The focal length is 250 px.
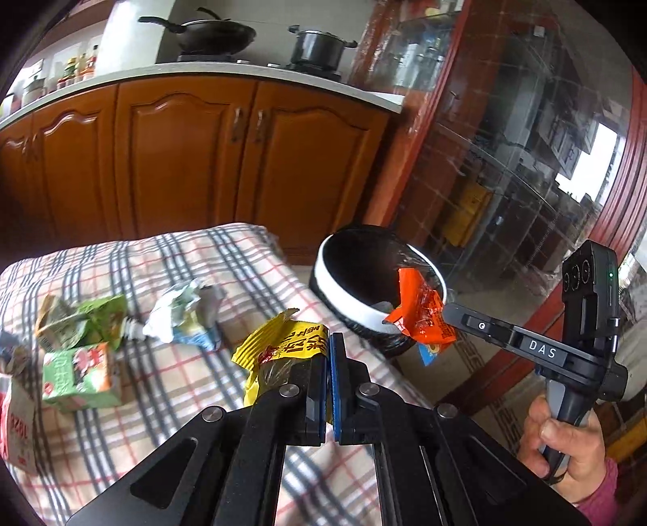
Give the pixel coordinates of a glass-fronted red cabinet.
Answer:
[505, 161]

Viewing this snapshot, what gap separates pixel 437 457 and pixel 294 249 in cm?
102.1

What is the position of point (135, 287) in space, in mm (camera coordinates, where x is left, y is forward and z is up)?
(224, 235, -10)

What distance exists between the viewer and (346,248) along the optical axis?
402mm

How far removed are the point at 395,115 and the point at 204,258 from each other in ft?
2.723

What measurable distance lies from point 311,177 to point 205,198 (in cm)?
37.6

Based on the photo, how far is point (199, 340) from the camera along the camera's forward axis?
0.214 metres

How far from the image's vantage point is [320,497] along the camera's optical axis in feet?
0.476

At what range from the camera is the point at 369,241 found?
43.8cm

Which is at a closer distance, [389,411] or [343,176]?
[389,411]

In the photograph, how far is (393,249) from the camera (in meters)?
0.441

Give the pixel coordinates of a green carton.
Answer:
(77, 376)

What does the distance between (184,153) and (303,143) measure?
15.41 inches

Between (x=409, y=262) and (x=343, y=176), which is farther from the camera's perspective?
(x=343, y=176)

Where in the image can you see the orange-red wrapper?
(420,311)

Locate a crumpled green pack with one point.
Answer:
(84, 319)

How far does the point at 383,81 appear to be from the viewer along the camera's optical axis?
89.2 centimetres

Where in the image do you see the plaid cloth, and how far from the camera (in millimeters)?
[161,404], 168 millimeters

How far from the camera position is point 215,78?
0.508 m

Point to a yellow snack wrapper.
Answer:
(279,347)

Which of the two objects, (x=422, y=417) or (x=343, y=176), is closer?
(x=422, y=417)

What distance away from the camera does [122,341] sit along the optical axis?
0.194 metres

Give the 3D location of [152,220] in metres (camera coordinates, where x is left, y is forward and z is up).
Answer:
(0.634, 0.746, 0.212)
